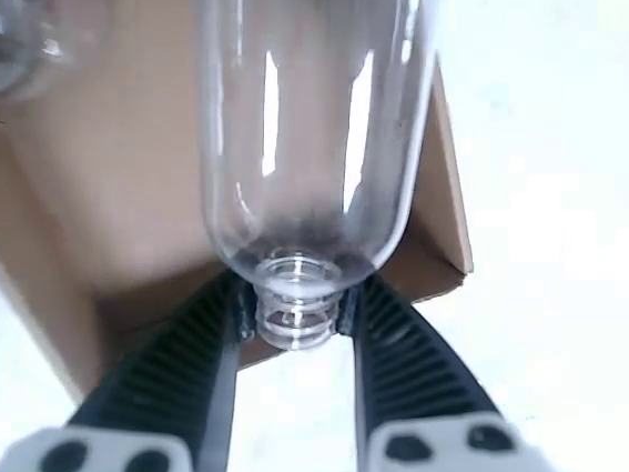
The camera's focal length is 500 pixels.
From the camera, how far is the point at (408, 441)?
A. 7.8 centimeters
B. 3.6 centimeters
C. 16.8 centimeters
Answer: A
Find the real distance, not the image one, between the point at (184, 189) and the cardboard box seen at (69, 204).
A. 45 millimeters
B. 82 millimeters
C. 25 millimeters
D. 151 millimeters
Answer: A
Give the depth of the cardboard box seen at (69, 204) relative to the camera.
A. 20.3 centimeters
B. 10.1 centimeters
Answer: A
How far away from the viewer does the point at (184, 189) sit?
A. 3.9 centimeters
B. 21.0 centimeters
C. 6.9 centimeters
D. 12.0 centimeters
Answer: B
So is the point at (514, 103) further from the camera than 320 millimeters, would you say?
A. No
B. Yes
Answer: A
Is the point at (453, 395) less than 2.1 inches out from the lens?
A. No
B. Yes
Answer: A
